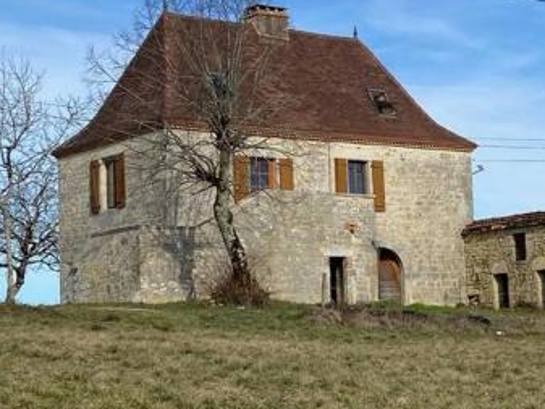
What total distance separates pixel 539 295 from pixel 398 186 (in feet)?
19.0

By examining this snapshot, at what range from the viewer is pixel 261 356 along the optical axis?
64.7 feet

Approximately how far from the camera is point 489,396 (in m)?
16.4

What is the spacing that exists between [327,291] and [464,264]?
6112 millimetres

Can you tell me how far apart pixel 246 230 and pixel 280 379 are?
746 inches

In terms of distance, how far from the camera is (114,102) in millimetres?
38102

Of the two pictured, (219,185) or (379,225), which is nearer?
(219,185)

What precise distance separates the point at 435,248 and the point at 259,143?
7.95 metres

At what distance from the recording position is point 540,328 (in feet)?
96.7

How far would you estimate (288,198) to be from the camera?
36.7m

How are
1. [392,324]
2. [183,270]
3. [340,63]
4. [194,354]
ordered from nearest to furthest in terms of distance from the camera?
[194,354] < [392,324] < [183,270] < [340,63]

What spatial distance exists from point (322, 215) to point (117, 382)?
71.9 feet

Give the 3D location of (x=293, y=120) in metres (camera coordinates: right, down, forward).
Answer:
(0.67, -2.66, 37.15)

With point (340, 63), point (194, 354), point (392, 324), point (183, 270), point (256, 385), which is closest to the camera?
point (256, 385)

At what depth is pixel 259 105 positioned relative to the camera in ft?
118

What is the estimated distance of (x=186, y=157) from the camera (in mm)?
33795

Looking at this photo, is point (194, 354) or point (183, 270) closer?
point (194, 354)

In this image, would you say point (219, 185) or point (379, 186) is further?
point (379, 186)

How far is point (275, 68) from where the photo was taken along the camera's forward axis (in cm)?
3877

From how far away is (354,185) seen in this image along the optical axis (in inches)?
1506

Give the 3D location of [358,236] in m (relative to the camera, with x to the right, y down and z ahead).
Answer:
(2.77, 1.04, 37.92)

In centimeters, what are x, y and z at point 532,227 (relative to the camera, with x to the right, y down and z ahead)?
(856, 74, 3849)

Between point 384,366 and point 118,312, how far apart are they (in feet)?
33.5
